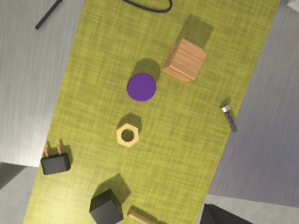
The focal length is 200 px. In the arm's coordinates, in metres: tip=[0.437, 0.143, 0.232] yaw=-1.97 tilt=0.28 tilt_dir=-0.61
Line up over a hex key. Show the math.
Hex key: pixel (51, 9)
Going straight down, the gripper lands at: (102, 135)
Gap right in the picture: about -0.070 m
Gap up in the picture: about 0.179 m
Picture right, in the arm's axes = (cos(yaw), sin(yaw)) = (cos(-1.97), sin(-1.97)) = (-0.389, -0.921)
Picture up, in the arm's axes = (-sin(yaw), cos(yaw)) = (0.921, -0.389)
Move = gap right * picture right + gap up * picture up = -0.070 * (-0.389, -0.921) + 0.179 * (0.921, -0.389) = (0.192, -0.005) m
Goal = tip + move = (0.437, 0.143) + (0.192, -0.005) = (0.629, 0.138) m
Distance to move = sqrt(0.192^2 + (-0.005)^2) = 0.192 m
Lined up before the move (within 0.02 m)? 0.192 >= 0.02, so no
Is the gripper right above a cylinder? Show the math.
Cylinder: pixel (141, 86)
Going straight down, the gripper lands at: (102, 135)
Gap right in the picture: about 0.056 m
Gap up in the picture: about 0.075 m
Picture right, in the arm's axes = (cos(yaw), sin(yaw)) = (cos(-1.97), sin(-1.97)) = (-0.389, -0.921)
Picture up, in the arm's axes = (-sin(yaw), cos(yaw)) = (0.921, -0.389)
Move = gap right * picture right + gap up * picture up = 0.056 * (-0.389, -0.921) + 0.075 * (0.921, -0.389) = (0.047, -0.081) m
Goal = tip + move = (0.437, 0.143) + (0.047, -0.081) = (0.484, 0.062) m
Distance to move = sqrt(0.047^2 + (-0.081)^2) = 0.094 m
Lined up (within 0.02 m)? 0.094 >= 0.02, so no
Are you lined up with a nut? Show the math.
Nut: pixel (132, 139)
Going straight down, the gripper lands at: (102, 135)
Gap right in the picture: about 0.046 m
Gap up in the picture: about -0.003 m
Picture right, in the arm's axes = (cos(yaw), sin(yaw)) = (cos(-1.97), sin(-1.97)) = (-0.389, -0.921)
Picture up, in the arm's axes = (-sin(yaw), cos(yaw)) = (0.921, -0.389)
Move = gap right * picture right + gap up * picture up = 0.046 * (-0.389, -0.921) + (-0.003) * (0.921, -0.389) = (-0.021, -0.041) m
Goal = tip + move = (0.437, 0.143) + (-0.021, -0.041) = (0.416, 0.102) m
Distance to move = sqrt((-0.021)^2 + (-0.041)^2) = 0.046 m
Lined up (within 0.02 m)? 0.046 >= 0.02, so no
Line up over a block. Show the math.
Block: pixel (106, 209)
Going straight down, the gripper lands at: (102, 135)
Gap right in the picture: about 0.006 m
Gap up in the picture: about -0.103 m
Picture right, in the arm's axes = (cos(yaw), sin(yaw)) = (cos(-1.97), sin(-1.97)) = (-0.389, -0.921)
Picture up, in the arm's axes = (-sin(yaw), cos(yaw)) = (0.921, -0.389)
Move = gap right * picture right + gap up * picture up = 0.006 * (-0.389, -0.921) + (-0.103) * (0.921, -0.389) = (-0.097, 0.035) m
Goal = tip + move = (0.437, 0.143) + (-0.097, 0.035) = (0.340, 0.178) m
Distance to move = sqrt((-0.097)^2 + 0.035^2) = 0.103 m
Lined up before the move (within 0.02 m)? 0.103 >= 0.02, so no
